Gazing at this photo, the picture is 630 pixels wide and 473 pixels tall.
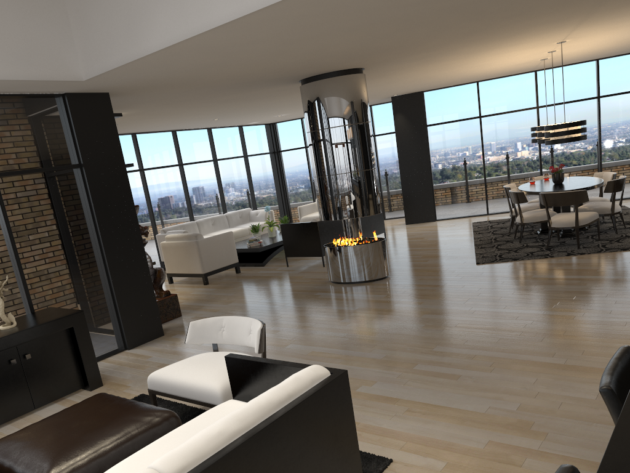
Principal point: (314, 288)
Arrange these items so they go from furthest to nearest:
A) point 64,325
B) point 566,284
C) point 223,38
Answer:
point 566,284 > point 64,325 > point 223,38

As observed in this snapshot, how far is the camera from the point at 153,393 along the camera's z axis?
390cm

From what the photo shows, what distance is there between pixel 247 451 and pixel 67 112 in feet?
15.5

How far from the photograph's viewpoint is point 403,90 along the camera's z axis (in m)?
10.5

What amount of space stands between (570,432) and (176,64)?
4.31 meters

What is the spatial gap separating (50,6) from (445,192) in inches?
344

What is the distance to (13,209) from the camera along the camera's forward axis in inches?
202

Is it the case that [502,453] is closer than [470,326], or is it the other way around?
[502,453]

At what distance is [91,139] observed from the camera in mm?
5628

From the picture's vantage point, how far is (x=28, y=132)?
17.2ft

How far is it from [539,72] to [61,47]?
9145mm

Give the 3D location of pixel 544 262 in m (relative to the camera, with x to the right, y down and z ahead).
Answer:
(2.96, -0.34, 7.00)

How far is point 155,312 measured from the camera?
629cm

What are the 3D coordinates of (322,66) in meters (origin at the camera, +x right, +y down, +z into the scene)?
(0.08, -2.55, 6.23)

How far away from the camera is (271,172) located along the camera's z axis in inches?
539

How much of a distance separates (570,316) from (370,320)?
1911 millimetres

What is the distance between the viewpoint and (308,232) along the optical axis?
29.1ft

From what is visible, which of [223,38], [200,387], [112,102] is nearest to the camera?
[200,387]

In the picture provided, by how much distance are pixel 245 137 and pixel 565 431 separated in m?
11.2

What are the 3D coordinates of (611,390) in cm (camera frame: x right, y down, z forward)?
(87, 30, 159)

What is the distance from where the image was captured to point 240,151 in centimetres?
1283

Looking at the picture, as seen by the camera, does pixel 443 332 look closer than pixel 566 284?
Yes

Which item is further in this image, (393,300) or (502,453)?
(393,300)
